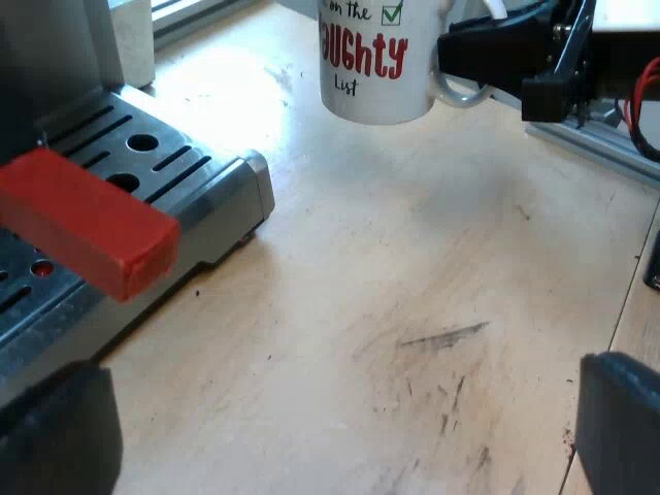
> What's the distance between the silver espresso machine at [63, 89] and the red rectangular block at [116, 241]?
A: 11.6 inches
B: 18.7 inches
A: 11.6 inches
